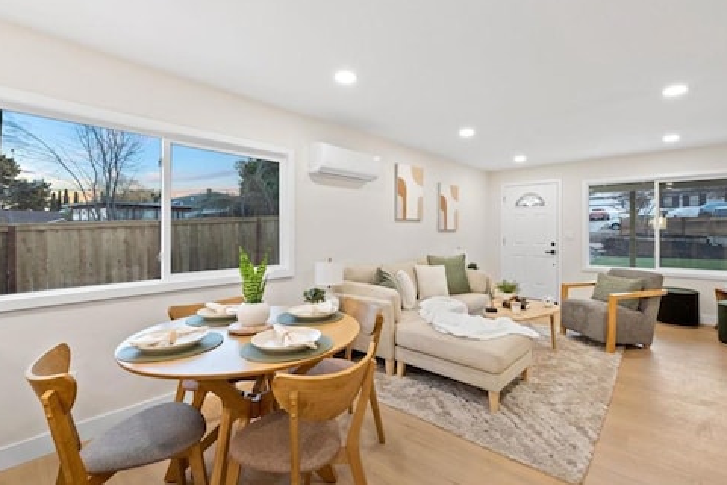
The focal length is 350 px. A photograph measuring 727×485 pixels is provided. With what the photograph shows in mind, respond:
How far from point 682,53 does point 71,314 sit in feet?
13.3

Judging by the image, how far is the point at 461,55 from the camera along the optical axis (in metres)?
2.18

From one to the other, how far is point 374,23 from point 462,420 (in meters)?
2.45

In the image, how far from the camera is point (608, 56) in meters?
2.07

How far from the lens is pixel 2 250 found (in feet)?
7.24

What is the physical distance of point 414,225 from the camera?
4.81 meters

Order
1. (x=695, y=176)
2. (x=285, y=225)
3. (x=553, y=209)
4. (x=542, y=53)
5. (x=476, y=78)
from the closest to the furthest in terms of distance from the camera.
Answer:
1. (x=542, y=53)
2. (x=476, y=78)
3. (x=285, y=225)
4. (x=695, y=176)
5. (x=553, y=209)

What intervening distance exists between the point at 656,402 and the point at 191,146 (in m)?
3.97

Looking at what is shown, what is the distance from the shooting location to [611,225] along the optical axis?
5.11 metres

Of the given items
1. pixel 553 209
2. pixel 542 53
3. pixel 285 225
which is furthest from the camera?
pixel 553 209

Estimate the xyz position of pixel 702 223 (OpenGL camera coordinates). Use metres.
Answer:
(4.58, 0.26, -4.35)

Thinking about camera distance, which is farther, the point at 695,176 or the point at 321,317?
the point at 695,176

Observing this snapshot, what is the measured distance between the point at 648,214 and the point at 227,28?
5680mm

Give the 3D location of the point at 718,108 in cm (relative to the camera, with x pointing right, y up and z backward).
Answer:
(320, 121, -284)

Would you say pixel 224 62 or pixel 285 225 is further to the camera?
pixel 285 225

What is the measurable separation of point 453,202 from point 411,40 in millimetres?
3634

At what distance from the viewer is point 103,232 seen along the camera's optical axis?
8.29 ft

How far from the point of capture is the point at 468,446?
2065mm

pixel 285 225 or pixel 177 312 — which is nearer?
pixel 177 312

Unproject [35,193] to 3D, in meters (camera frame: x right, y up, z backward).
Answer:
(-1.93, 0.30, -2.30)

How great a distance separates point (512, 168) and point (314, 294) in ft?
15.5

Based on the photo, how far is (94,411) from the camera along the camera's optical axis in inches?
94.1

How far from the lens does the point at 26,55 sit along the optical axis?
211 cm
